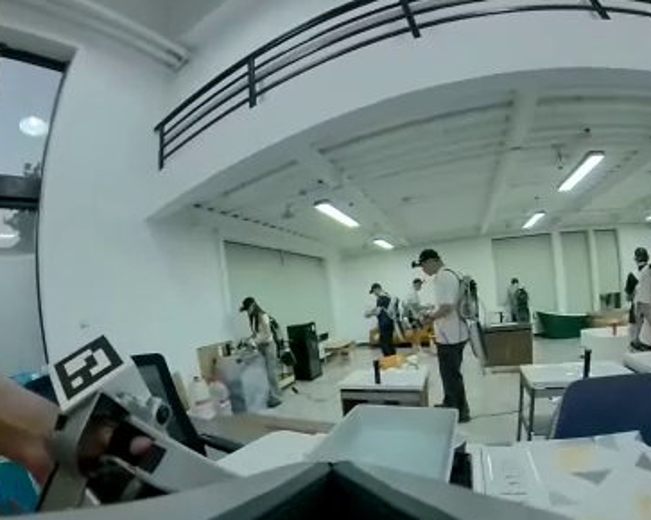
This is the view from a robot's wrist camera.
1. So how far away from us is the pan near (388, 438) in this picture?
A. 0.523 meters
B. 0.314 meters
B
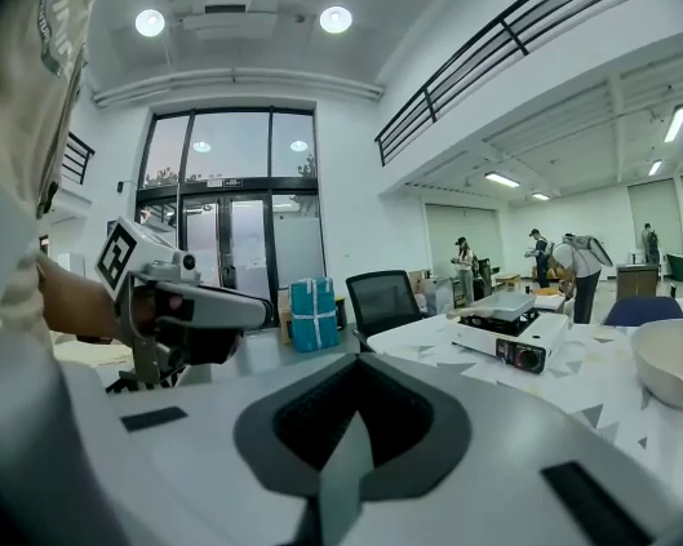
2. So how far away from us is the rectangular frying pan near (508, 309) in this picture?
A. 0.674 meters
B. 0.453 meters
B
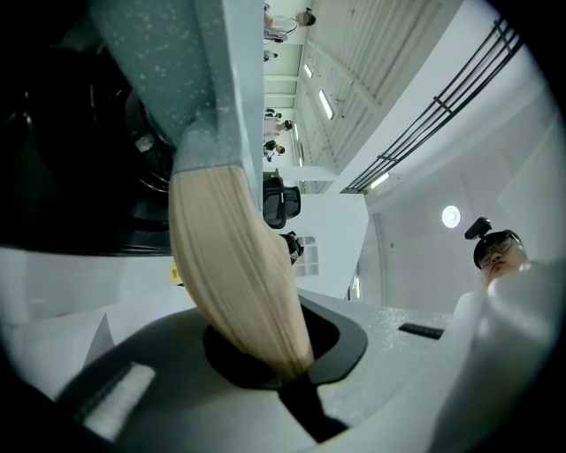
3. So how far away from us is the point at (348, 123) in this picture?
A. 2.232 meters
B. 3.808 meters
A
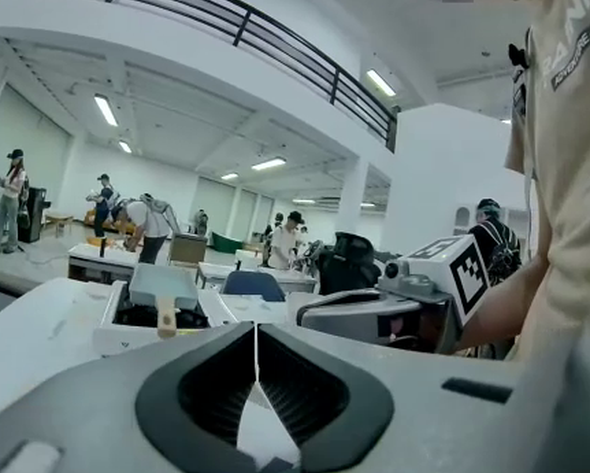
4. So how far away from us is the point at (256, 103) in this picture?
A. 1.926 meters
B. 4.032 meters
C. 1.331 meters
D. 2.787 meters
A
